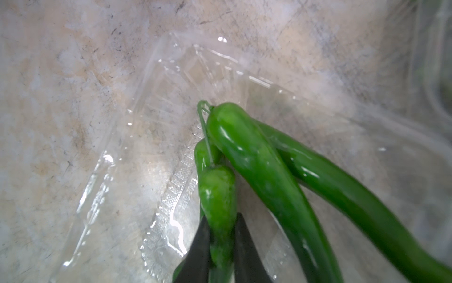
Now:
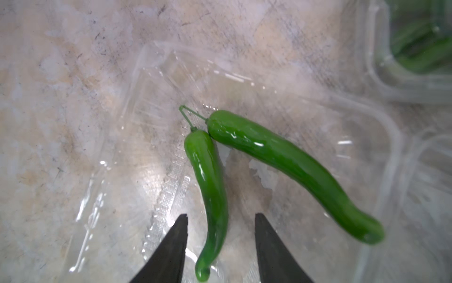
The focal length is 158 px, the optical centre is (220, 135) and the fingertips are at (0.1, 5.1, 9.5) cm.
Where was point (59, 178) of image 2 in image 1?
[68, 172]
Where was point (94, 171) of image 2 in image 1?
[97, 166]
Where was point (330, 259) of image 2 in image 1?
out of view
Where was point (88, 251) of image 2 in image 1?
[85, 247]
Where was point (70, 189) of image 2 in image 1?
[78, 184]
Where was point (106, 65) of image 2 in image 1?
[120, 62]
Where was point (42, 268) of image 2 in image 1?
[47, 258]
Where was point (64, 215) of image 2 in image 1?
[70, 209]
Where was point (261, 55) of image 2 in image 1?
[285, 62]
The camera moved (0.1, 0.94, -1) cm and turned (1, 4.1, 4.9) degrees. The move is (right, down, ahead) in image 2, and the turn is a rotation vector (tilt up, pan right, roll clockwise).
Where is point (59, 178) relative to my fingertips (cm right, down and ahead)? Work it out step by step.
In image 1: (68, 172)
Lens distortion: small
Corrected for the turn = (68, 172) rotated by (-1, -4.1, -4.9) degrees = (48, 192)
Parallax in y = 192 - 178 = 14 px
Pixels from centre = 192 - 135 = 57 px
Depth = (focal length * move down - pixels from centre * move ahead) / parallax = (158 * 0.94 - 57 * (-1)) / 14 = (148.52 - (-57)) / 14 = 205.52 / 14 = 14.7 cm
Right of the camera: about -15.0 cm
Down from the camera: about 3.7 cm
From the fingertips = (right, down, depth) - fingertips = (-15.0, 3.7, 14.7) - (0.1, 5.1, 9.5) = (-15.1, -1.4, 5.2) cm
Would closing now pinch that exact spot? no
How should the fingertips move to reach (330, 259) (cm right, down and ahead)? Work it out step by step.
In image 1: out of view, so can't triangulate
Depth by eye: about 11.7 cm
Right of the camera: about 8.2 cm
Down from the camera: about 8.5 cm
From the fingertips = (right, down, depth) - fingertips = (8.2, 8.5, 11.7) - (0.1, 5.1, 9.5) = (8.1, 3.4, 2.2) cm
Would closing now pinch that exact spot? no
